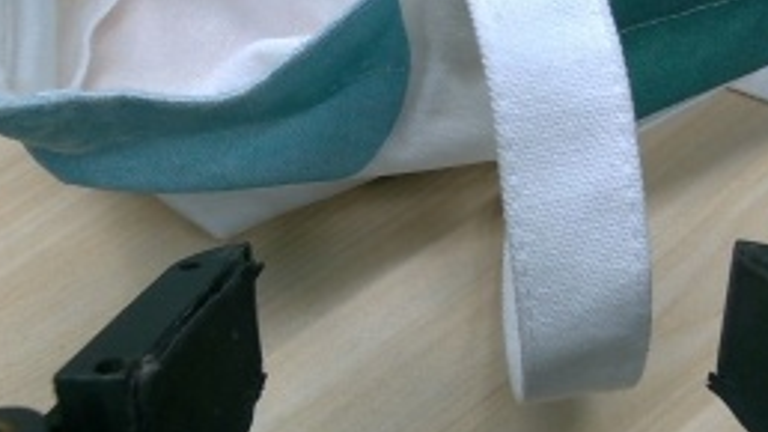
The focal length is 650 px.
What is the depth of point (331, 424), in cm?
15.9
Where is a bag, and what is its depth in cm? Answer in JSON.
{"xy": [242, 43], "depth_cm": 17.7}
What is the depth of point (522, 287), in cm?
10.5
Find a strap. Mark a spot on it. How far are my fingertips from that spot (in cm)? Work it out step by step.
Where the fingertips would meet: pixel (499, 269), depth ≈ 11.2 cm
Strap: pixel (578, 245), depth ≈ 10.4 cm
Ahead = object depth − fingertip depth = 10.4 − 11.2 = -0.8 cm
Right of the fingertips ≈ 1.2 cm
Down from the fingertips ≈ -0.4 cm
Total distance = √(ahead² + right² + down²) = √((-0.8)² + 1.2² + (-0.4)²) = 1.5 cm
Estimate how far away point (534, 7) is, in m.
0.105
